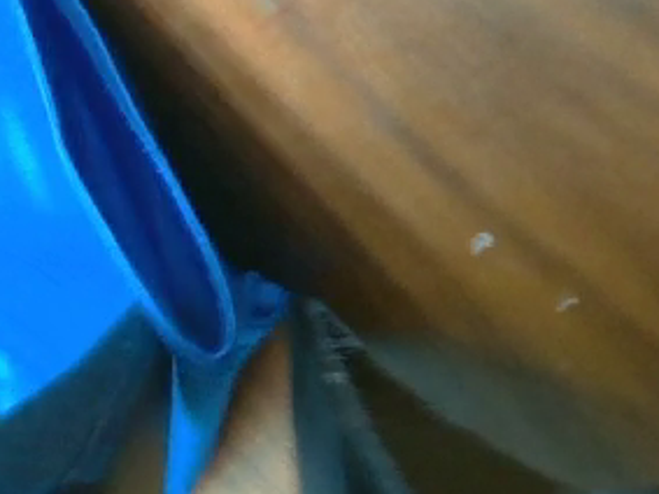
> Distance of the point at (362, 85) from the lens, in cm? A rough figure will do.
11 cm
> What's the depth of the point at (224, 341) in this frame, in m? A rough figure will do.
0.14 m
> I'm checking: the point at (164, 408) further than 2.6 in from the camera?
Yes
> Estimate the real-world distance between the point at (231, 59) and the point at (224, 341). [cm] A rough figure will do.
4 cm
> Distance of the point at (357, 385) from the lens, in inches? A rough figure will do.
4 in
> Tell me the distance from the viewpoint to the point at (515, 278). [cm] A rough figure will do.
11 cm
